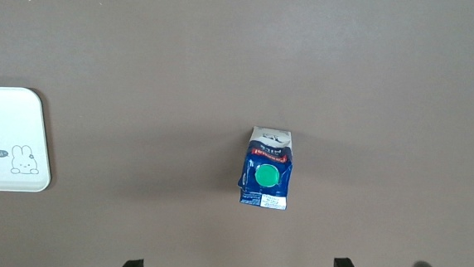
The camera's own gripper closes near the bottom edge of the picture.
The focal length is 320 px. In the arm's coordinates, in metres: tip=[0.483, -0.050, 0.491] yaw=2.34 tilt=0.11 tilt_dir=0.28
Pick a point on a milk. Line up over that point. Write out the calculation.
Milk: at (267, 180)
Spot straight below the gripper: (265, 124)
Error right in the image ≈ 0.007 m
Error up in the image ≈ -0.052 m
Image right, in the arm's axes = (cos(yaw), sin(yaw)) = (cos(2.34), sin(2.34)) = (-0.696, 0.718)
Image up, in the arm's axes = (-sin(yaw), cos(yaw)) = (-0.718, -0.696)
Move = error right × image right + error up × image up = 0.007 × (-0.696, 0.718) + (-0.052) × (-0.718, -0.696) = (0.032, 0.041) m
New position = tip + move = (0.483, -0.050) + (0.032, 0.041) = (0.515, -0.009) m
Length of the move = √(0.032² + 0.041²) = 0.052 m
Already lined up (within 0.02 m)? 0.052 ≥ 0.02, so no
